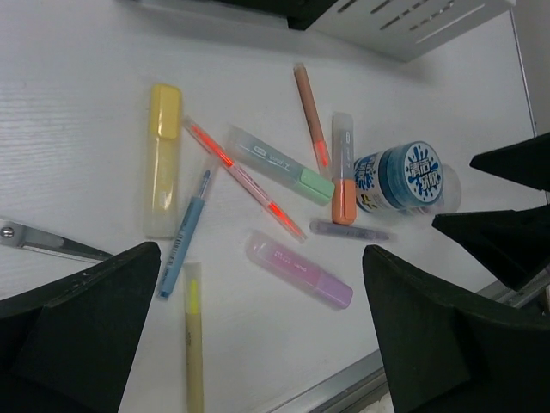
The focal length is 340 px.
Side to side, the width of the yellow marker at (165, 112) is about 22 mm.
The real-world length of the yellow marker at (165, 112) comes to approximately 116 mm.
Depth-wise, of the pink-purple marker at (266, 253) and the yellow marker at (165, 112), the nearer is the yellow marker.
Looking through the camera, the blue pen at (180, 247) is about 254 mm away.
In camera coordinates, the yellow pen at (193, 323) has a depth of 256 mm.
